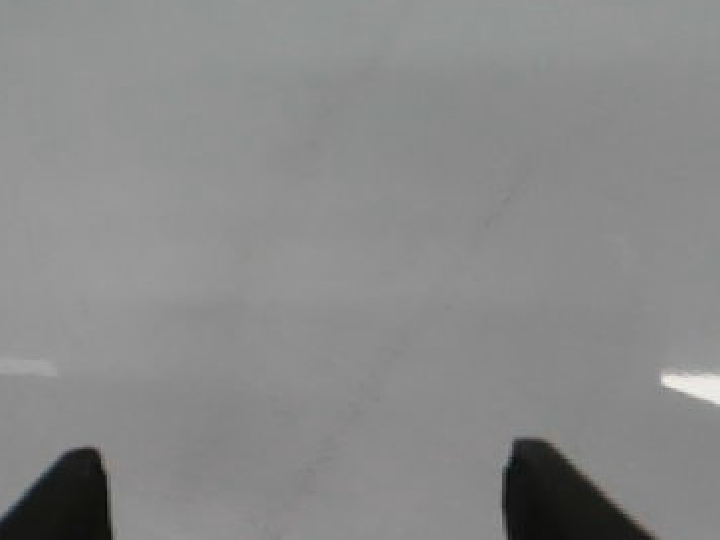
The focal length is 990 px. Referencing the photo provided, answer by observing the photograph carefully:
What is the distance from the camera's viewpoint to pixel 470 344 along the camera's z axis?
8.80 inches

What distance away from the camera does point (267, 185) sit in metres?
0.233

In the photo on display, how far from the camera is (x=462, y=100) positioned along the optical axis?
223 millimetres

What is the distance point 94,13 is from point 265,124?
53 millimetres

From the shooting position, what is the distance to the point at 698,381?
0.213 metres

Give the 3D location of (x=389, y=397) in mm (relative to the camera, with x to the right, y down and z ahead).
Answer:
(7, 29, 228)

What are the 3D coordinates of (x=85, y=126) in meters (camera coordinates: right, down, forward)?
(-0.068, -0.036, 0.243)

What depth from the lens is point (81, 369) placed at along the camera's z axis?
0.245 metres

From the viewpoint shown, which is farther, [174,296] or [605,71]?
[174,296]

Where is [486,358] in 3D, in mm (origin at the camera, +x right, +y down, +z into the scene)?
(28, 20, 223)

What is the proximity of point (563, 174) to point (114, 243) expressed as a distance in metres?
0.109

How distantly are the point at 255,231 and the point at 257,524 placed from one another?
69mm

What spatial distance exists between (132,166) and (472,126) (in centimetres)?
8.3

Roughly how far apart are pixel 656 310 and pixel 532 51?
0.062m

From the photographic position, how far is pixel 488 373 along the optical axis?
0.731ft

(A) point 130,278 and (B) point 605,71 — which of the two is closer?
(B) point 605,71

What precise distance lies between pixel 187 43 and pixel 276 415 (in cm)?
9.2

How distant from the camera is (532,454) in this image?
0.113 metres

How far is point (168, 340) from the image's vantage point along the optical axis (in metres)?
0.240

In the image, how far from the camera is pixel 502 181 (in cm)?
22.1
